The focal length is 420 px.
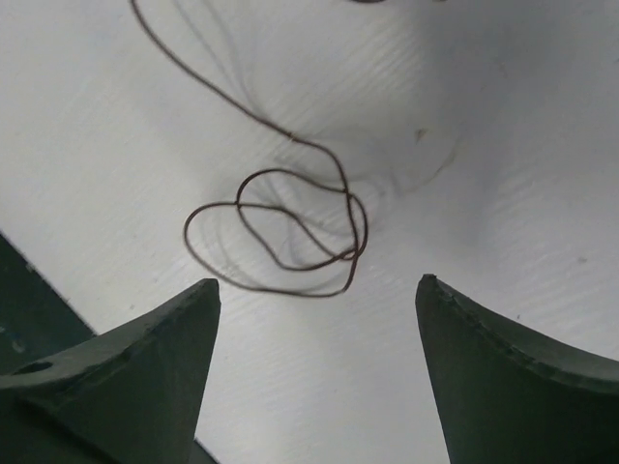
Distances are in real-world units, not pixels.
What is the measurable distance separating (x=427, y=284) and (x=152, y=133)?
14.5 cm

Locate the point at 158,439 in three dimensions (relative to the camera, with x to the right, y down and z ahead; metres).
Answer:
(-0.034, 0.046, 0.092)

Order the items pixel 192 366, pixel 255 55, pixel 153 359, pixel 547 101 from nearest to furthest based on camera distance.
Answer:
pixel 153 359 → pixel 192 366 → pixel 547 101 → pixel 255 55

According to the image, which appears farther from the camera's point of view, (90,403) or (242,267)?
(242,267)

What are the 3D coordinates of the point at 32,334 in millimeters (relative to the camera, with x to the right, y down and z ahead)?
(-191, 71, 289)

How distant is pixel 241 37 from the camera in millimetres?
170

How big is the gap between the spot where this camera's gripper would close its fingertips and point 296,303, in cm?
7.4

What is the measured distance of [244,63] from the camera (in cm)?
17.4

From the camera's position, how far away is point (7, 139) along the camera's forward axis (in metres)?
0.223

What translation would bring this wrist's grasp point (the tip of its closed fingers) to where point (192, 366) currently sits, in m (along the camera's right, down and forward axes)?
(-0.034, 0.020, -0.033)

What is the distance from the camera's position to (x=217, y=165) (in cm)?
19.8

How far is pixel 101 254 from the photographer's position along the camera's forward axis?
0.241 m

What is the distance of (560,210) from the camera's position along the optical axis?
0.165 meters

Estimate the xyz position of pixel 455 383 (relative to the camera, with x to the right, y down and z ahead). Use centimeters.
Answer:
(3.7, 3.9, 10.6)

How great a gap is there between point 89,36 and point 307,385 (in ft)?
0.688

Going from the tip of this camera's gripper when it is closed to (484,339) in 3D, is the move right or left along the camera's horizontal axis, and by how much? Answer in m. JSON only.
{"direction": "right", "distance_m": 0.035}

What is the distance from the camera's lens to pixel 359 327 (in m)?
0.217

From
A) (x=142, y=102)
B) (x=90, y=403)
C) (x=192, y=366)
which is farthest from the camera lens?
(x=142, y=102)

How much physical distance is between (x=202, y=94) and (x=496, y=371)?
6.31 inches

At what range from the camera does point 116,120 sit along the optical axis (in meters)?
0.201

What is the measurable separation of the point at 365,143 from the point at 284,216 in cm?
5.2

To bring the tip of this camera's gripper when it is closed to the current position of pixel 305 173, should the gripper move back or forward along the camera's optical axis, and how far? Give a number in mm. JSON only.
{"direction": "forward", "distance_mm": 38}

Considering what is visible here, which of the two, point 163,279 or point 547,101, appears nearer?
point 547,101

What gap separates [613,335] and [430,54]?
0.147m

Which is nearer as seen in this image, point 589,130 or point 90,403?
point 90,403

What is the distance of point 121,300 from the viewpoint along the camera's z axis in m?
0.253

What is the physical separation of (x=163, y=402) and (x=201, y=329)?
3.1 centimetres
